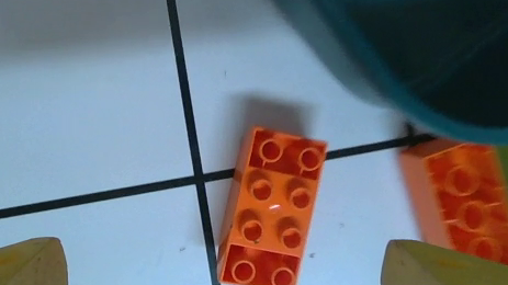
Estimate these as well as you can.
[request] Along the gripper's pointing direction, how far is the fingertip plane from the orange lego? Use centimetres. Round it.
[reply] 7 centimeters
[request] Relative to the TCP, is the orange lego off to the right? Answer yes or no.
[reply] Yes
